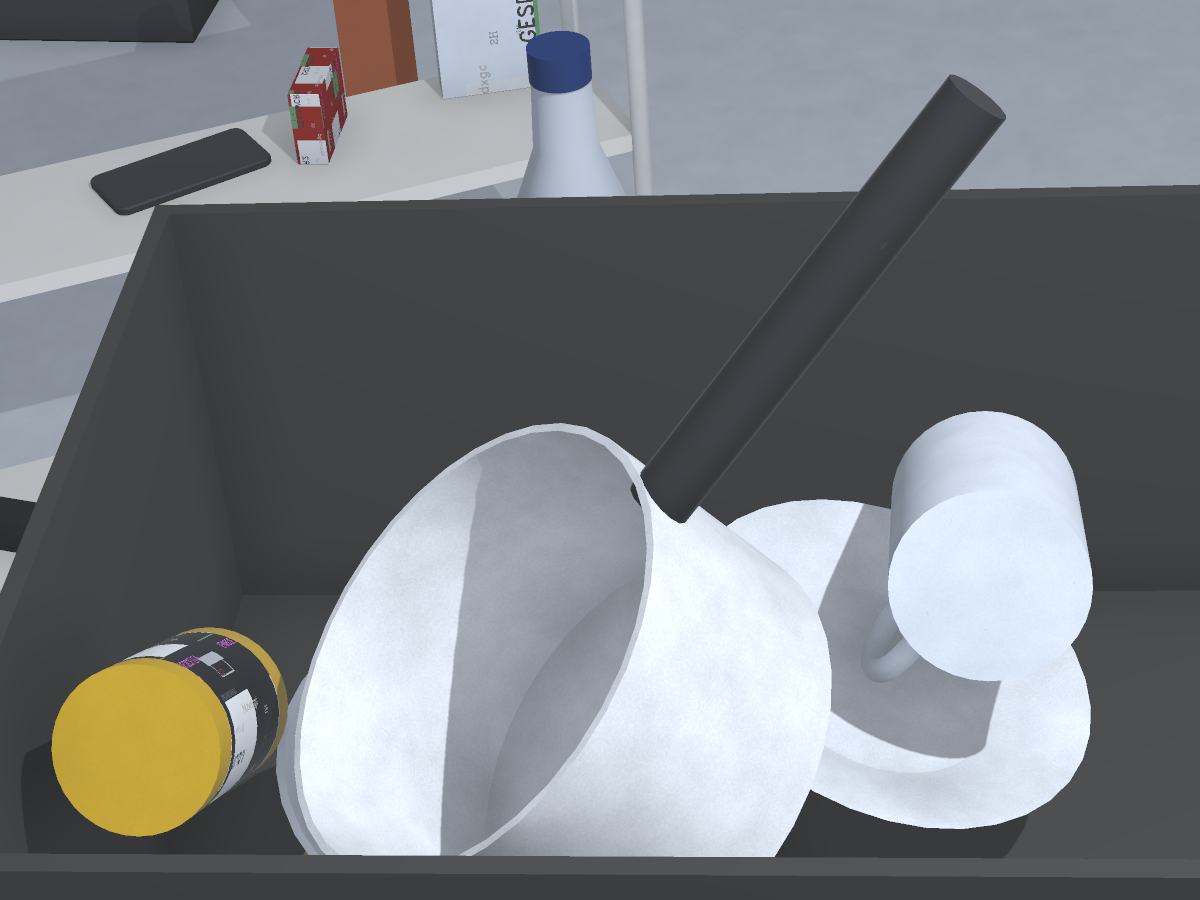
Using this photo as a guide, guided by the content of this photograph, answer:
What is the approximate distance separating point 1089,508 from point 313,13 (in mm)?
2224

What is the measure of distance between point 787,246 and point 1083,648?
0.784ft

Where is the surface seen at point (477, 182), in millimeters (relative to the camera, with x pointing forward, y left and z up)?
(2240, 108, 236)

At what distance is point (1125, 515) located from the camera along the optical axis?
3.836 feet

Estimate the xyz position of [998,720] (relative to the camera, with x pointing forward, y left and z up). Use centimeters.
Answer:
(105.1, -16.5, -11.2)

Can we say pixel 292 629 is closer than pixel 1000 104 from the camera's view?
Yes

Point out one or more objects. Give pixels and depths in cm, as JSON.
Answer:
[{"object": "pot", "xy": [553, 598], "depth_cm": 96.2}, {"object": "mug", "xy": [982, 553], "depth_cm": 96.7}]

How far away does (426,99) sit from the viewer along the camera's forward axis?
92.33 inches

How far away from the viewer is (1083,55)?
3012 mm

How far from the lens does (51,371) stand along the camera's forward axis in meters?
2.612

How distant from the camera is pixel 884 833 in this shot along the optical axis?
1.079 metres

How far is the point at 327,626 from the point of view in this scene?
92.1 centimetres

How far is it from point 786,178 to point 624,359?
172.4 cm

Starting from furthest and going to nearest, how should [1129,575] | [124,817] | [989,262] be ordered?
[1129,575] → [989,262] → [124,817]

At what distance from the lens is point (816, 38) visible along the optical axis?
3.090m

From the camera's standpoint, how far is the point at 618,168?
9.414 feet

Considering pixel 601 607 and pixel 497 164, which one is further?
pixel 497 164

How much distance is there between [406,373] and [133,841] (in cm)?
24.6
